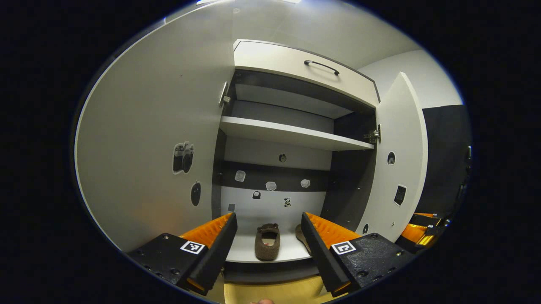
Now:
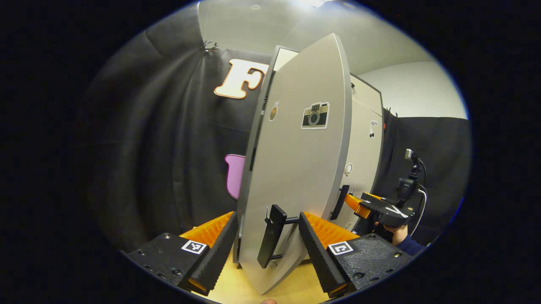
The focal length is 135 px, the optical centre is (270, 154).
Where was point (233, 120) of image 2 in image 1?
hidden
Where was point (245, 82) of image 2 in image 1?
hidden
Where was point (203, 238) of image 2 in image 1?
on the gripper
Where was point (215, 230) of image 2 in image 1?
on the gripper
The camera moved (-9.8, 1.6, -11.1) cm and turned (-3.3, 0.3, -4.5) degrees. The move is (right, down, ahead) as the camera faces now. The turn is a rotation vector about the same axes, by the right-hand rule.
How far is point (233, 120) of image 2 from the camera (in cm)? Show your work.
Match in image 1: hidden, so can't triangulate
Depth by eye ≈ 66.5 cm
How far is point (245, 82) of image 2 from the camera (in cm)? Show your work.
Match in image 1: hidden, so can't triangulate
Depth by eye ≈ 65.4 cm
